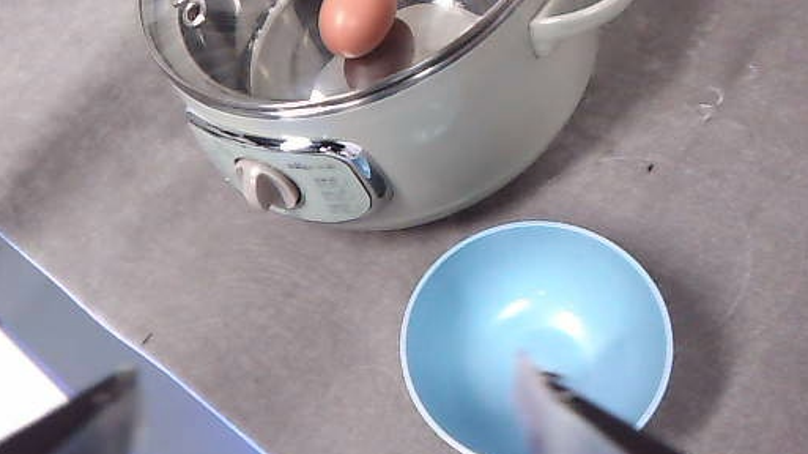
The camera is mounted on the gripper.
> How far laterally do the gripper fingers have to travel to be aligned with the egg at <358, 11>?
Right 0.6 in.
> How far does the TCP still need to travel forward to reach the level of the egg at <358, 11>?
12.6 in.
